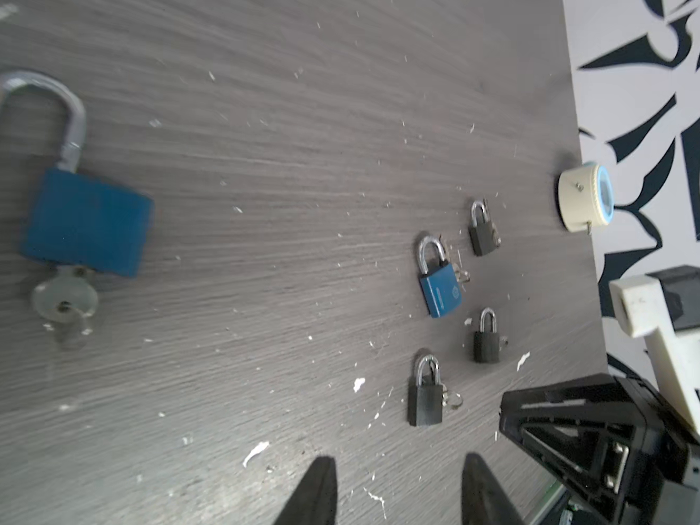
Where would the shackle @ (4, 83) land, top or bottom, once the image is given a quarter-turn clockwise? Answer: Top.
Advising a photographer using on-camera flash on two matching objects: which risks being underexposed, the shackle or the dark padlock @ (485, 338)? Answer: The dark padlock.
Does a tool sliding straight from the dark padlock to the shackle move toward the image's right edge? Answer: No.
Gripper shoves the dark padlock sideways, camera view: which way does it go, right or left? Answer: Right.
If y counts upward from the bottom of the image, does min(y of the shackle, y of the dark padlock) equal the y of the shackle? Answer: No.
